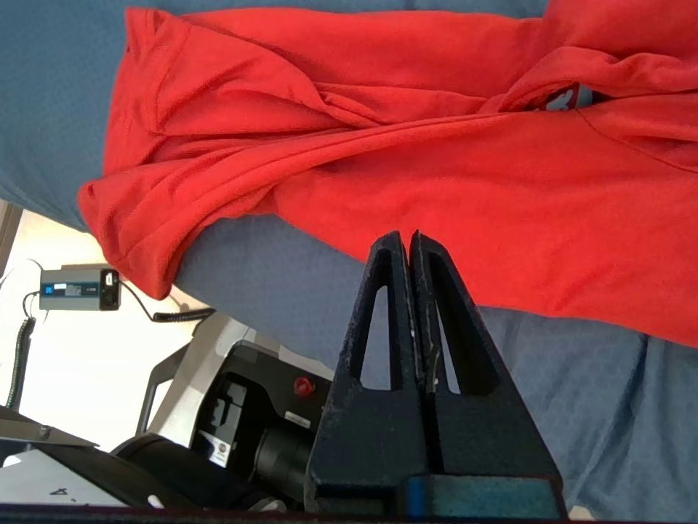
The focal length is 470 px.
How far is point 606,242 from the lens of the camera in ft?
0.709

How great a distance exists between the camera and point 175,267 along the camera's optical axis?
1.154 feet

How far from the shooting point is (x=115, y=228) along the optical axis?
362 mm

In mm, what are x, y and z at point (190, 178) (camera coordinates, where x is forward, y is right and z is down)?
(306, -102, -54)

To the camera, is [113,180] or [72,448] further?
[72,448]

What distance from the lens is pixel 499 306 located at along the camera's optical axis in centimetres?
23.8

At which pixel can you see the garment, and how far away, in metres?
(480, 145), 0.238 metres

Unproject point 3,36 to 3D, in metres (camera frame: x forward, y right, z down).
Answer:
(0.421, -0.302, -0.198)

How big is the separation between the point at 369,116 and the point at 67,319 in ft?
4.380

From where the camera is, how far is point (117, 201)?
34.6 cm

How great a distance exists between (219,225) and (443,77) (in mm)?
177

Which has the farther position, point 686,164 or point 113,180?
point 113,180

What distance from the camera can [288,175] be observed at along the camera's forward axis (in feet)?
0.889

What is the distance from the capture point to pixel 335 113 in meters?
0.272

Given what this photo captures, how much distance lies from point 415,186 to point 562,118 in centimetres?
7.8

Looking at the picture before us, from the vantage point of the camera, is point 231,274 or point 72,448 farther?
point 72,448

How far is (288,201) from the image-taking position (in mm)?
279

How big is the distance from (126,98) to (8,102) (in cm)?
16.4
